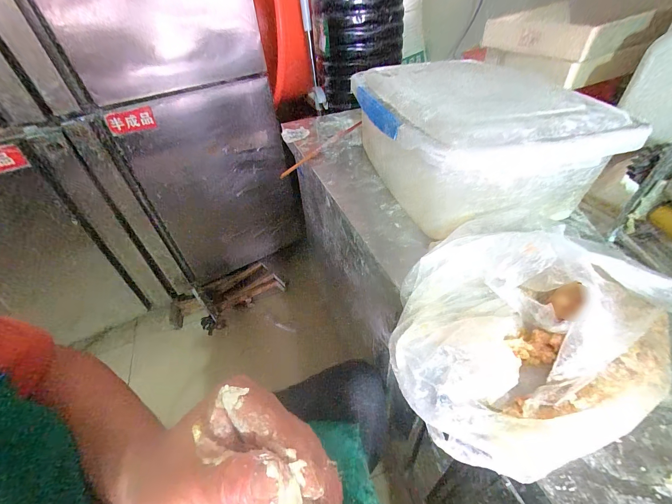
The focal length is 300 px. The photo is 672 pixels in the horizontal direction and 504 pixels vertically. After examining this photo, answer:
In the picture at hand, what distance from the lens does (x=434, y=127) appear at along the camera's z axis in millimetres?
356

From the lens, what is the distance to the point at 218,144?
977 mm

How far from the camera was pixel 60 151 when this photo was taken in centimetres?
80.9

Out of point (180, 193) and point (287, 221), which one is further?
point (287, 221)

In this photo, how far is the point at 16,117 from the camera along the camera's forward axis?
28.82 inches

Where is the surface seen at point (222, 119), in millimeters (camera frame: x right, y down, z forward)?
(-353, -413, 929)

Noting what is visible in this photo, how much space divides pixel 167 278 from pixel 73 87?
0.680 m

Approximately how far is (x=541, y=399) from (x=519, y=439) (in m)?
0.038

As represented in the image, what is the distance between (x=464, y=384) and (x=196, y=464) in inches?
8.26

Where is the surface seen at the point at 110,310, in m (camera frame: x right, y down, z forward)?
(-0.890, 0.231, 1.181)

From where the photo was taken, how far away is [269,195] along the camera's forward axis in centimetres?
118.1

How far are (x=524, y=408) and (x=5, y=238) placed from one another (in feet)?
4.018

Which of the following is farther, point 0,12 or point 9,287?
point 9,287

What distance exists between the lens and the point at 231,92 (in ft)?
3.108

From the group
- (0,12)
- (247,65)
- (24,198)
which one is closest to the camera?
(0,12)

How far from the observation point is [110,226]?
0.991 m

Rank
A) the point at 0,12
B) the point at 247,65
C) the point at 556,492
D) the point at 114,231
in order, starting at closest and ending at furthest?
the point at 556,492 → the point at 0,12 → the point at 114,231 → the point at 247,65

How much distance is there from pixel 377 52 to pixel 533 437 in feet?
3.247

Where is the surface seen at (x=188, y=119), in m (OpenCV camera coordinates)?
(-0.442, -0.397, 0.896)

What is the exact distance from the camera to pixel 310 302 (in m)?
1.296

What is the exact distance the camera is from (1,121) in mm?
722

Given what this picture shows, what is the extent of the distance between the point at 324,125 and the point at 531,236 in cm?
62.2

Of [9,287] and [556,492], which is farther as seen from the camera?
[9,287]
